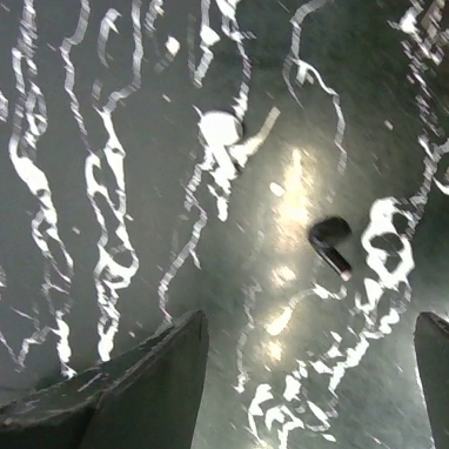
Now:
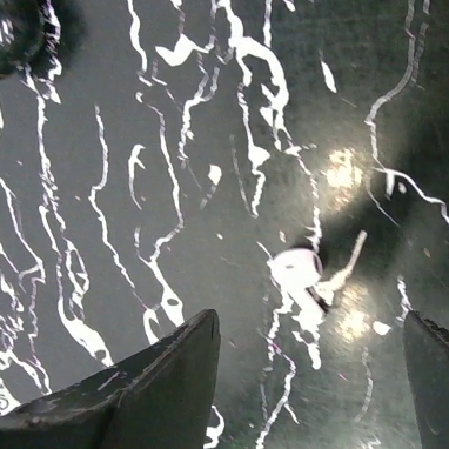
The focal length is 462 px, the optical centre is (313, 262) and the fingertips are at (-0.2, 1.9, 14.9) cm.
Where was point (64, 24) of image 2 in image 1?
out of view
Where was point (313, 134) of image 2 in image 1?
[255, 27]
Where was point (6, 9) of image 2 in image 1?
out of view
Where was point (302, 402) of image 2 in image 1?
[205, 249]
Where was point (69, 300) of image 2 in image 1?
[23, 139]
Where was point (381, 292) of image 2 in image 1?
[282, 161]
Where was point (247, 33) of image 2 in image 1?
out of view
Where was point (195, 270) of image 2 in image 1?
[140, 125]
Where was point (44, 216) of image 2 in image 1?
[17, 60]
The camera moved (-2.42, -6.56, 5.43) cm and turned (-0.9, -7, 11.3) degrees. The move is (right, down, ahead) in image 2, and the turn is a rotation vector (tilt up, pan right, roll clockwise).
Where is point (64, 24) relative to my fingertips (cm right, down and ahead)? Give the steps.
Same point in image 1: out of view, so can't triangulate
Depth by eye ≈ 18.9 cm
Right of the camera ≈ -10.4 cm
Down from the camera ≈ -9.9 cm
Offset = (right, down, depth) - fingertips = (-10.4, -9.9, 18.9) - (-0.2, 1.9, 14.9) = (-10.2, -11.8, 4.0) cm
Between the fingers? no
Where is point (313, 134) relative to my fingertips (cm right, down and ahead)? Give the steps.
Same point in image 1: (255, 27)
Lens distortion: small
With the camera's turn undone = (255, 27) rotated by (0.9, 7, -11.3) degrees = (266, 32)
Parallax in y = 32 - 134 = -102 px
Pixels from centre = 32 - 262 = -230 px
Depth = (focal length × move down - pixels from centre × move ahead) / parallax = (462 × (-6.56) - (-230) × 5.43) / (-102) = (-3030.72 - (-1248.9)) / (-102) = -1781.82 / (-102) = 17.5 cm
Right of the camera = (x - centre x) × depth / focal length = (313 - 313) × 17.5 / 462 = 0.0 cm
Down from the camera = (y - centre y) × depth / focal length = (134 - 262) × 17.5 / 462 = -4.8 cm
Offset = (right, down, depth) - fingertips = (0.0, -4.8, 17.5) - (-0.2, 1.9, 14.9) = (0.2, -6.7, 2.6) cm
Between the fingers? no
